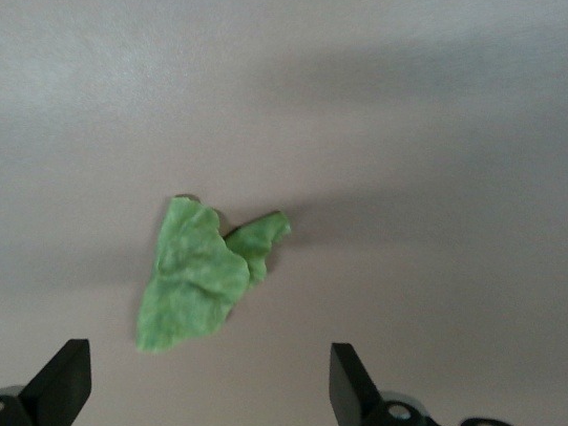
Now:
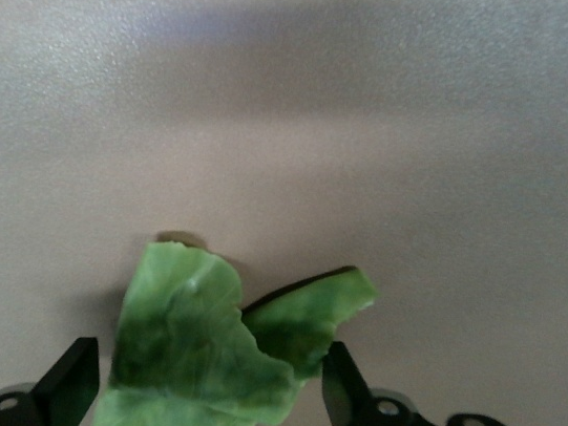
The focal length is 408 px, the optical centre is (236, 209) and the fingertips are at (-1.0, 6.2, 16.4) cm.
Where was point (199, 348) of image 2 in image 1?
[198, 256]
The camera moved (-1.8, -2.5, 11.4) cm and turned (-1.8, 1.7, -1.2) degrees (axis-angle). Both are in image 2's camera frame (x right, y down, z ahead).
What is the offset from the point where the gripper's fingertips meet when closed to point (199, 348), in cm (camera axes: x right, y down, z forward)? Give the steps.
Match in image 1: (198, 256)
Lens distortion: small
Corrected for the turn = (198, 256) rotated by (1.8, -1.7, 1.2) degrees = (185, 242)
Disparity in y = 242 - 348 = -106 px
Pixels from centre = 242 - 209 = 33 px
Depth = (focal length * move down - pixels from centre * move ahead) / disparity = (408 * (-2.5) - 33 * 11.4) / (-106) = (-1020 - 376.2) / (-106) = -1396.2 / (-106) = 13.2 cm
Right of the camera = (x - centre x) * depth / focal length = (199 - 236) * 13.2 / 408 = -1.2 cm
Down from the camera = (y - centre y) * depth / focal length = (348 - 209) * 13.2 / 408 = 4.5 cm
From the fingertips = (right, down, depth) - fingertips = (-1.2, 4.5, 13.2) - (-1.0, 6.2, 16.4) = (-0.2, -1.7, -3.2) cm
Is that point where the fingertips would close? no
